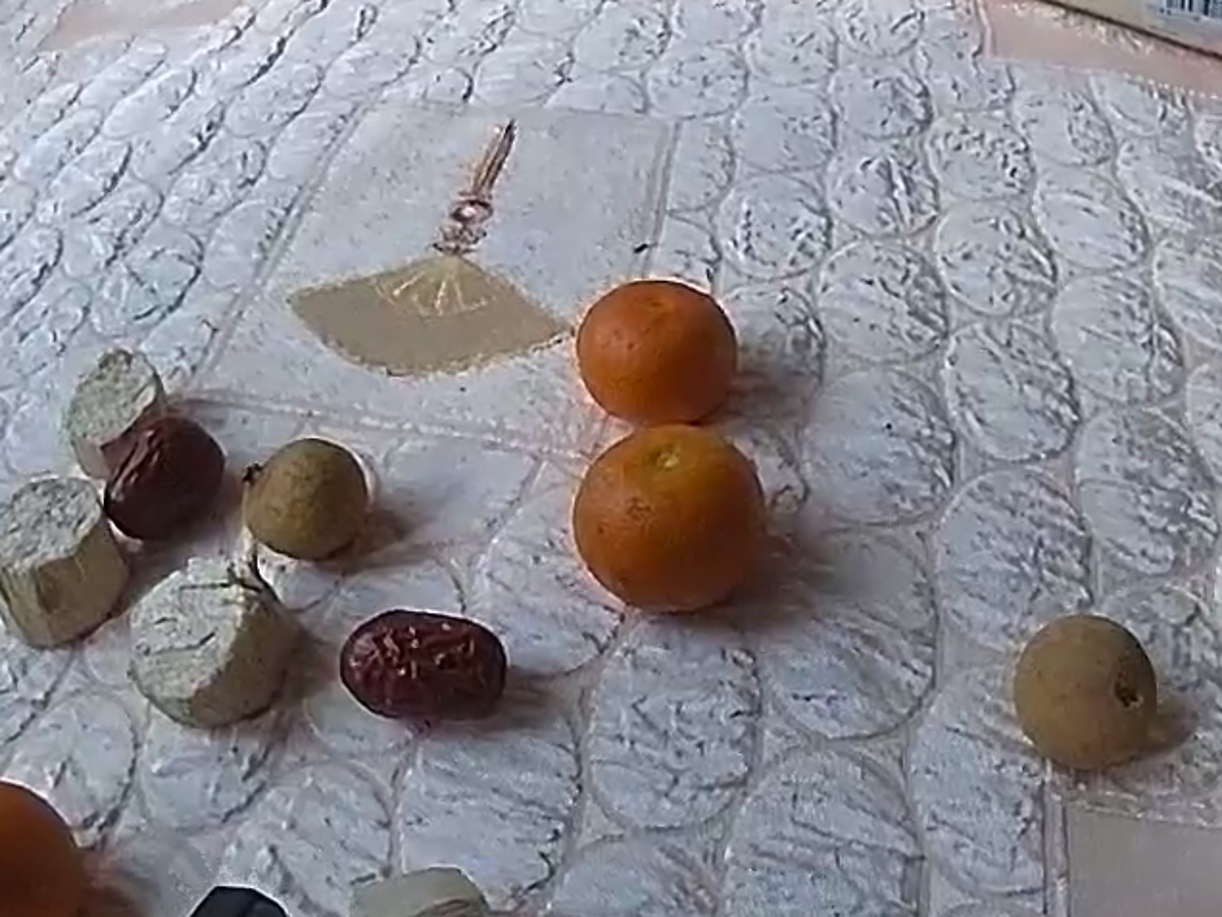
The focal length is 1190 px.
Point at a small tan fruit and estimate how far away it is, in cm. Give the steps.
Position in the image: (1086, 677)
Edges: (1085, 614), (1085, 769)
Size in pixels = 769 - 614 = 155 px
Physical size ~ 2.6 cm
Distance = focal length * physical size / size in pixels = 1190 * 2.6 / 155 = 20.0 cm
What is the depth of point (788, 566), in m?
0.227
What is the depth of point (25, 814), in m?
0.168
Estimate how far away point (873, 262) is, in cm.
28.1
